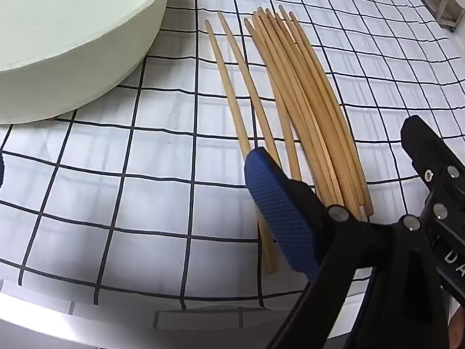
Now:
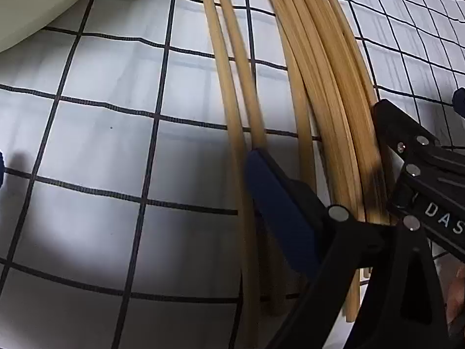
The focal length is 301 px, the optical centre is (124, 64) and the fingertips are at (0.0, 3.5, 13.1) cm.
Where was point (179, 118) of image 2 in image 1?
[208, 135]
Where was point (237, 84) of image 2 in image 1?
[243, 113]
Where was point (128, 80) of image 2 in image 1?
[175, 115]
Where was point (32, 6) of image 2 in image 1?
[111, 74]
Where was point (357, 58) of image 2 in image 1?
[327, 88]
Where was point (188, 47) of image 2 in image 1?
[209, 92]
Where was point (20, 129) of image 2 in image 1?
[110, 149]
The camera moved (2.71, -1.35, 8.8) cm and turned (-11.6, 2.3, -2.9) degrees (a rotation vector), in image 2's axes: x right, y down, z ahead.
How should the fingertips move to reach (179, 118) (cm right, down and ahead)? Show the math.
Same point in image 1: (208, 135)
Lens distortion: too large to triangulate
Depth ≈ 13.4 cm
Right of the camera = (x − centre x) × depth / focal length = (179 − 124) × 13.4 / 301 = 2.4 cm
Down from the camera = (y − centre y) × depth / focal length = (118 − 64) × 13.4 / 301 = 2.4 cm
Offset = (right, down, depth) − fingertips = (2.4, 2.4, 13.4) − (0.0, 3.5, 13.1) = (2.4, -1.1, 0.3) cm
Would the fingertips close on that exact spot? maybe
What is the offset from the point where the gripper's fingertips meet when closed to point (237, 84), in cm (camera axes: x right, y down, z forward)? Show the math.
Same point in image 1: (243, 113)
Lens distortion: too large to triangulate
Depth ≈ 14.4 cm
Right of the camera ≈ 5.7 cm
Down from the camera ≈ 1.0 cm
Offset = (right, down, depth) − fingertips = (5.7, 1.0, 14.4) − (0.0, 3.5, 13.1) = (5.7, -2.5, 1.3) cm
Would the fingertips close on that exact spot? no
